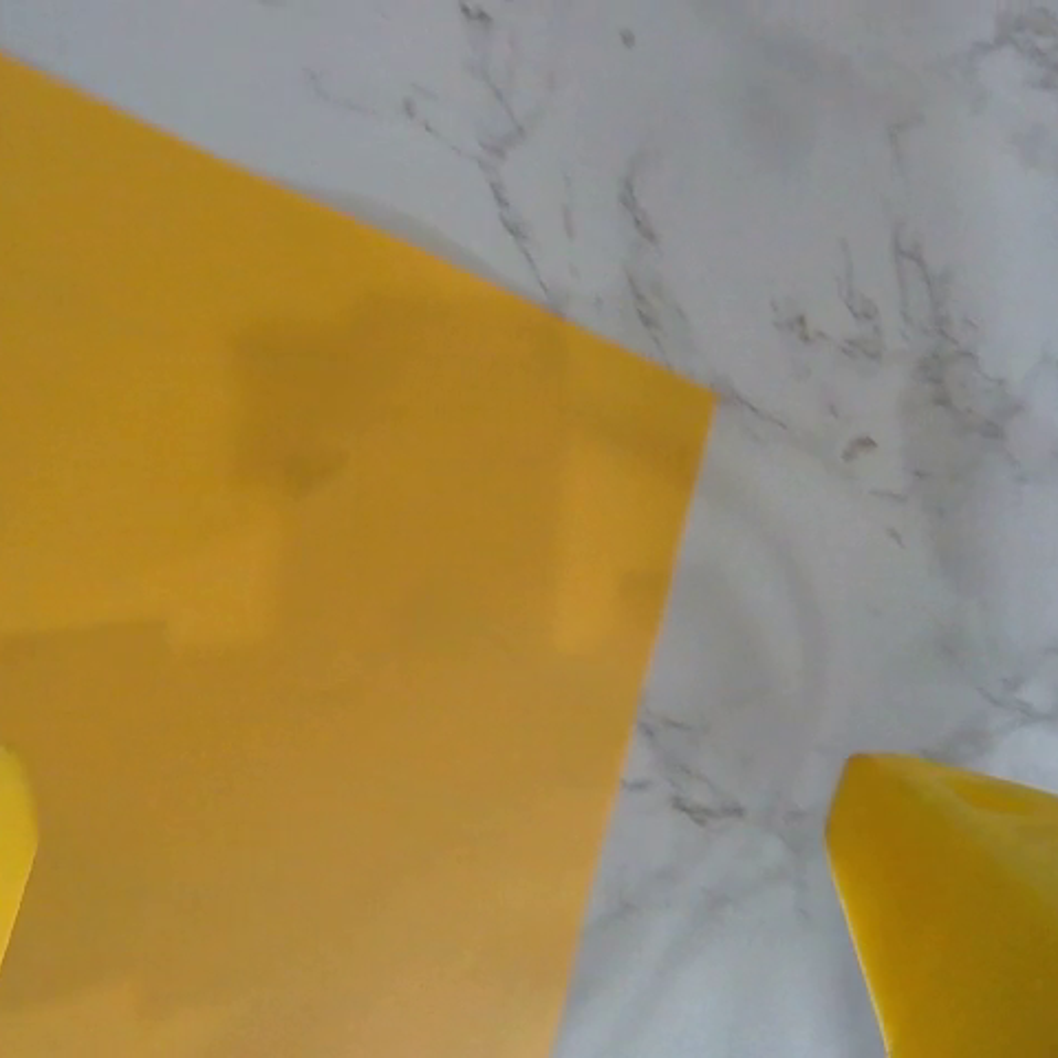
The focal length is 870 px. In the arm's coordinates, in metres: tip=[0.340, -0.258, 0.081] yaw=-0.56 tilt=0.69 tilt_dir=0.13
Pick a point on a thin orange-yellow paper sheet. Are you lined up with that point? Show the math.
Thin orange-yellow paper sheet: pixel (133, 472)
Going straight down, the gripper lands at: (224, 655)
Gap right in the image ≈ -0.016 m
Gap up in the image ≈ 0.033 m
Image right, in the arm's axes = (cos(yaw), sin(yaw)) = (cos(-0.56), sin(-0.56)) = (0.847, -0.531)
Image up, in the arm's axes = (-sin(yaw), cos(yaw)) = (0.531, 0.847)
Move = gap right × image right + gap up × image up = -0.016 × (0.847, -0.531) + 0.033 × (0.531, 0.847) = (0.004, 0.036) m
New position = tip + move = (0.340, -0.258) + (0.004, 0.036) = (0.344, -0.222) m
Length of the move = √(0.004² + 0.036²) = 0.036 m
Lined up (within 0.02 m)? 0.036 ≥ 0.02, so no
